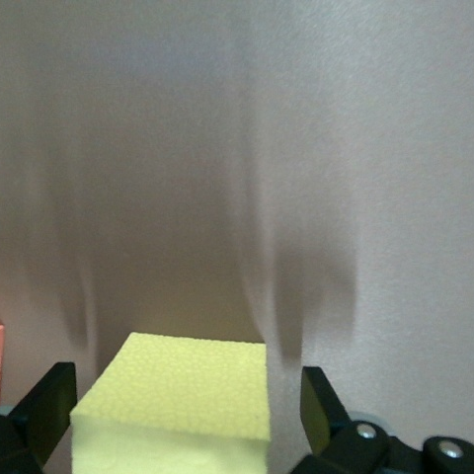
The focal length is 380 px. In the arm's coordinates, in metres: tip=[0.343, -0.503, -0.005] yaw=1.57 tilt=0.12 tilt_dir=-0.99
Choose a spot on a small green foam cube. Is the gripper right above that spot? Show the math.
Small green foam cube: at (178, 404)
Spot straight below the gripper: (191, 379)
Error right in the image: about 0.004 m
Error up in the image: about 0.019 m, ignoring height (the point only appears below the landing spot because of the viewpoint)
Image right, in the arm's axes = (cos(yaw), sin(yaw)) = (cos(1.57), sin(1.57)) = (0.001, 1.000)
Image up, in the arm's axes = (-sin(yaw), cos(yaw)) = (-1.000, 0.001)
Move = error right * image right + error up * image up = 0.004 * (0.001, 1.000) + 0.019 * (-1.000, 0.001) = (-0.019, 0.004) m
Target = tip + move = (0.343, -0.503) + (-0.019, 0.004) = (0.324, -0.499) m
Length of the move = sqrt((-0.019)^2 + 0.004^2) = 0.019 m
Lined up (within 0.02 m)? 0.019 < 0.02, so yes
